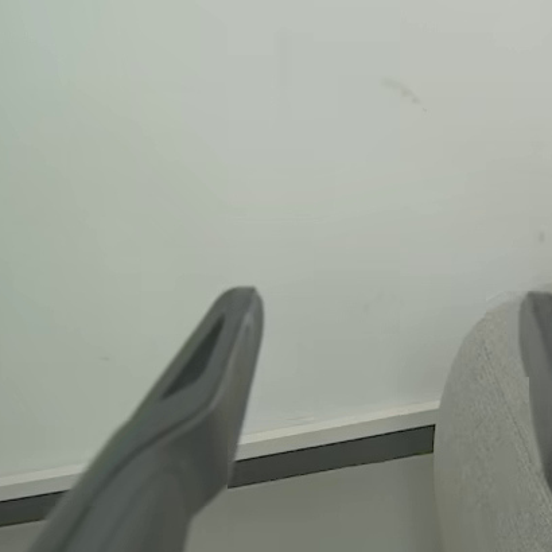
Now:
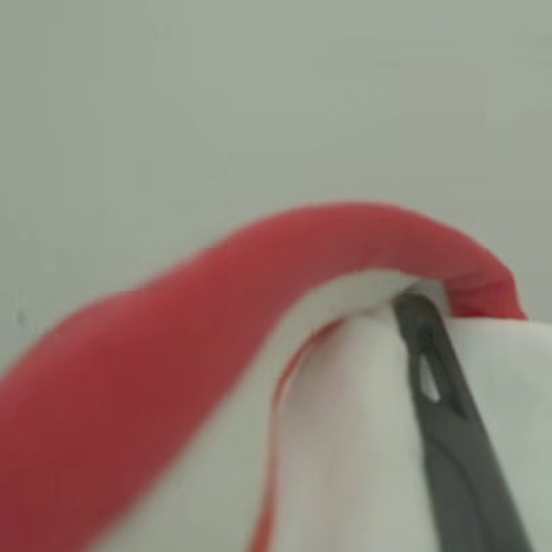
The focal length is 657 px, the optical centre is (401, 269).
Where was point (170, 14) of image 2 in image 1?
out of view
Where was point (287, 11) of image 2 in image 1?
out of view
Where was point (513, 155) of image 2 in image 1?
out of view
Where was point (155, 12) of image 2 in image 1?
out of view
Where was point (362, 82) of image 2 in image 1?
out of view
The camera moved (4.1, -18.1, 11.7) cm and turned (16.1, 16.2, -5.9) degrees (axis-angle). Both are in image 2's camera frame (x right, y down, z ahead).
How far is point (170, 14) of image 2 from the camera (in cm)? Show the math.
In image 1: out of view, so can't triangulate
Estimated depth ≈ 43.4 cm
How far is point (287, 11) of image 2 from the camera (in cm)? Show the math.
In image 1: out of view, so can't triangulate
Estimated depth ≈ 45.8 cm
